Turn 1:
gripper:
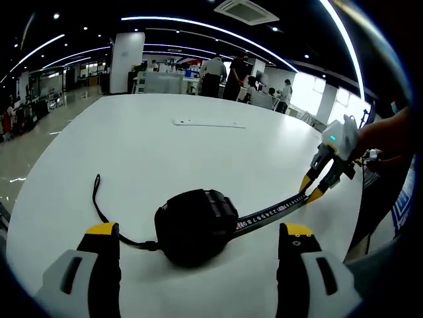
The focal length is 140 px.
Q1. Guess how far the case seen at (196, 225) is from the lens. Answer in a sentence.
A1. From the lens, the case seen at (196, 225) is about 0.10m away.

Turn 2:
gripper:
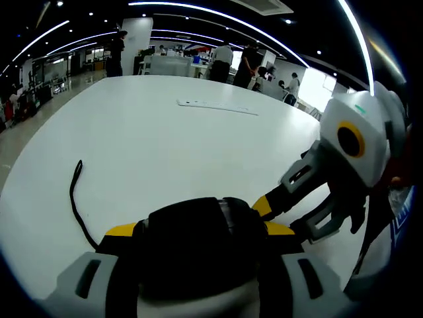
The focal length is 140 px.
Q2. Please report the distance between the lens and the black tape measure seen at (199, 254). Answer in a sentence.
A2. The depth of the black tape measure seen at (199, 254) is 0.05m.

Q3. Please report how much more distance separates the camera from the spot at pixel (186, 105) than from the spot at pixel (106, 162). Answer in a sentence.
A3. The distance from the camera to the spot at pixel (186, 105) exceeds that to the spot at pixel (106, 162) by 0.21m.

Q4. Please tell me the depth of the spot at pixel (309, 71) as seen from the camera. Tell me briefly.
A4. The spot at pixel (309, 71) is at a depth of 3.52m.

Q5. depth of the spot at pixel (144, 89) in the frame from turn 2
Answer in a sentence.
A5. The z-distance from the camera to the spot at pixel (144, 89) in the frame from turn 2 is 0.45m.

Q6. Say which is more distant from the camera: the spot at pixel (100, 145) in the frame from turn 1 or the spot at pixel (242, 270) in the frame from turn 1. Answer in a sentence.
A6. Between the spot at pixel (100, 145) in the frame from turn 1 and the spot at pixel (242, 270) in the frame from turn 1, the greater distance from the camera belongs to the spot at pixel (100, 145) in the frame from turn 1.

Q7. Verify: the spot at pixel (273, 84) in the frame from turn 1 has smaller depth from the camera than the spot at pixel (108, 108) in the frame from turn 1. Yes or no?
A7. no

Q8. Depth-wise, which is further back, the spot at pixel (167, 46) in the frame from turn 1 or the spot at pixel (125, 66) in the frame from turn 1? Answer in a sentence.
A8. Ranking the spot at pixel (167, 46) in the frame from turn 1 and the spot at pixel (125, 66) in the frame from turn 1 by depth, the farther comes out as the spot at pixel (167, 46) in the frame from turn 1.

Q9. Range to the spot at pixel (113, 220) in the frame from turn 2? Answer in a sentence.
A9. The depth at the spot at pixel (113, 220) in the frame from turn 2 is 0.11m.

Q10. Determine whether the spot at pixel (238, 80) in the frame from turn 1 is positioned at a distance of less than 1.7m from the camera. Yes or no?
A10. no

